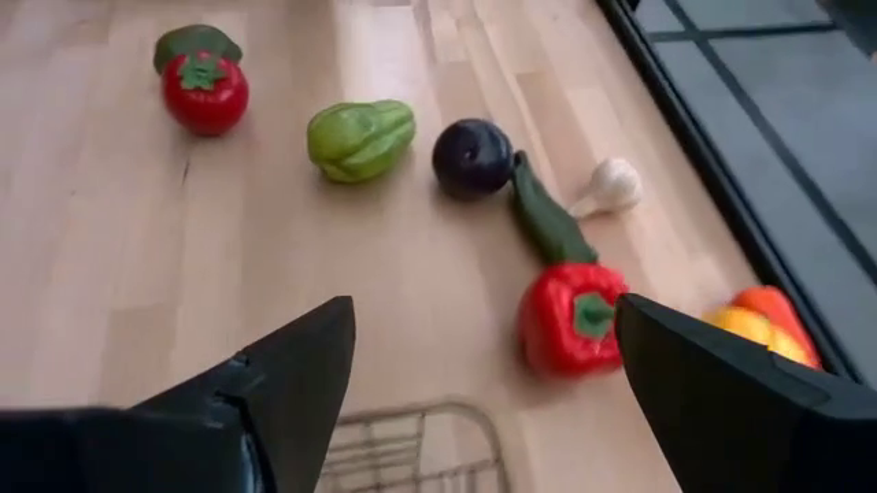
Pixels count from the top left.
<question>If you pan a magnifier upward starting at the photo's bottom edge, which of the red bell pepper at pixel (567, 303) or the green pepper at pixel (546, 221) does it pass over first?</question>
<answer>The red bell pepper.</answer>
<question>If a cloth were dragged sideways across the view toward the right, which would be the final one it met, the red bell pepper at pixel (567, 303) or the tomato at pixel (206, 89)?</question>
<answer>The red bell pepper.</answer>
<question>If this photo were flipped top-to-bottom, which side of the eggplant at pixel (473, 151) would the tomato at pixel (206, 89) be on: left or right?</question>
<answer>Left.</answer>
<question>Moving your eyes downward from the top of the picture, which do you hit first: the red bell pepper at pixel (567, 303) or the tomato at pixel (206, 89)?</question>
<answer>The tomato.</answer>
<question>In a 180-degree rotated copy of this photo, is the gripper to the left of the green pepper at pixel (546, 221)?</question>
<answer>No.</answer>
